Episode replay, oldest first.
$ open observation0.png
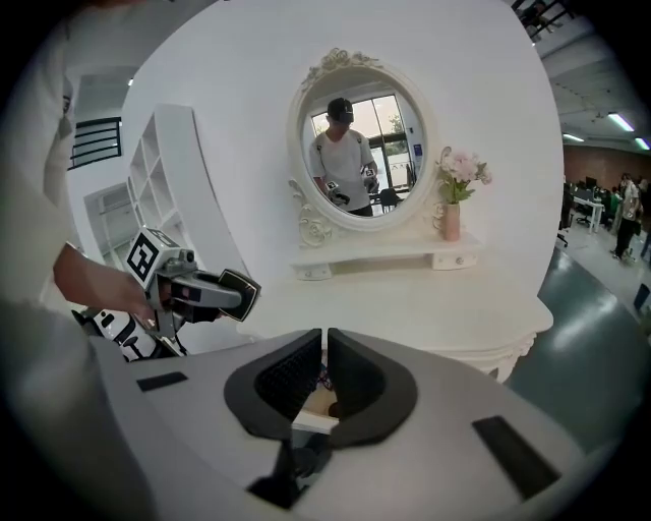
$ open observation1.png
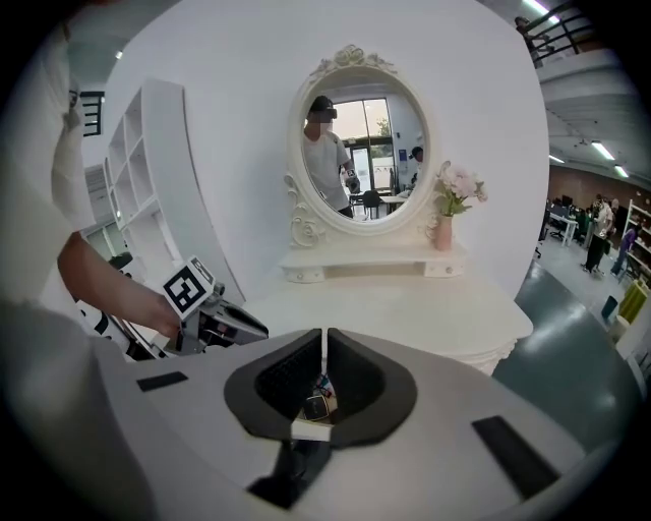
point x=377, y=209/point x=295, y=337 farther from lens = Point x=377, y=209
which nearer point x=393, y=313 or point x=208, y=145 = Point x=393, y=313
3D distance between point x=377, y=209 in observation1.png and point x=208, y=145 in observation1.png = 855 millimeters
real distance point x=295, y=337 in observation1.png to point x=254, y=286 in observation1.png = 929 millimeters
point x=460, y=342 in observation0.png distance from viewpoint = 257 millimeters
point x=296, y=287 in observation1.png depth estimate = 601 millimeters
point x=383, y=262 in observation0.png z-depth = 623 millimeters
